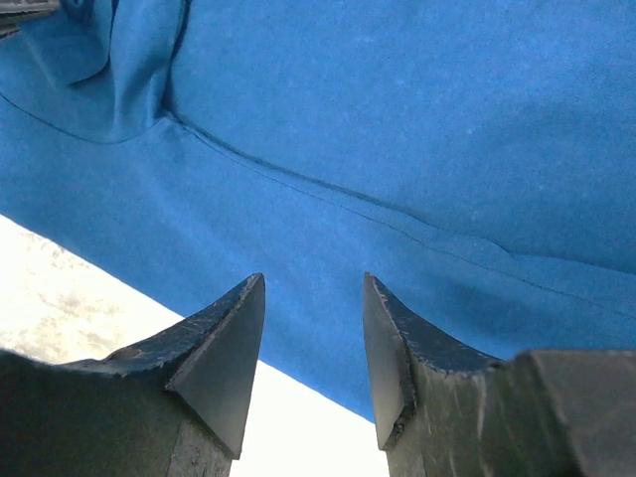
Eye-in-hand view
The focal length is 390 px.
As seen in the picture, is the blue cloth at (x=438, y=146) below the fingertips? no
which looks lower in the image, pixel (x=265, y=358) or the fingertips pixel (x=265, y=358)
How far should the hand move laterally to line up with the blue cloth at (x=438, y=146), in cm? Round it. right 6 centimeters
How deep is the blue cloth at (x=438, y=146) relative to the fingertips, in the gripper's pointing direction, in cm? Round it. 8 centimeters
